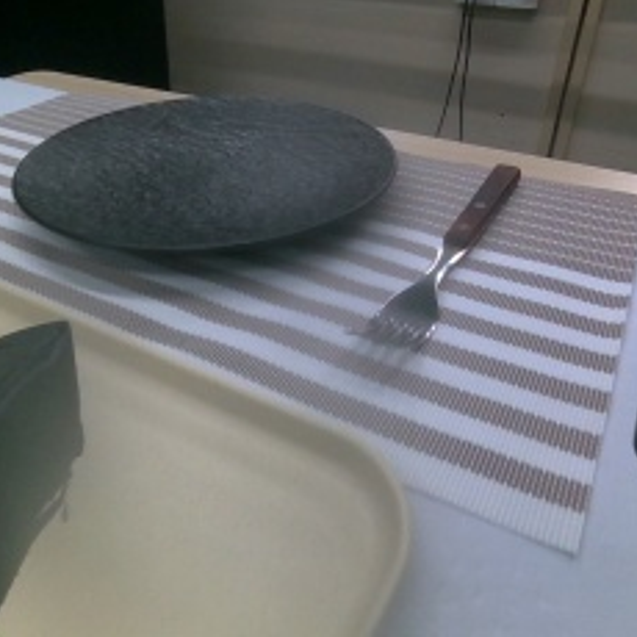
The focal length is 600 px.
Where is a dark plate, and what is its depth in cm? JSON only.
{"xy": [200, 173], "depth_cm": 35.1}
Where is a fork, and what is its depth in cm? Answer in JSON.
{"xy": [400, 325], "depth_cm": 24.4}
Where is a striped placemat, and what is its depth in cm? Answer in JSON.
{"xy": [477, 408], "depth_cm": 20.7}
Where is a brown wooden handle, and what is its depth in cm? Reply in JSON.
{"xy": [494, 192], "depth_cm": 32.4}
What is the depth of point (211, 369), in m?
0.22
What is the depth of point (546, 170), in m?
0.42
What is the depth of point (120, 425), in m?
0.20
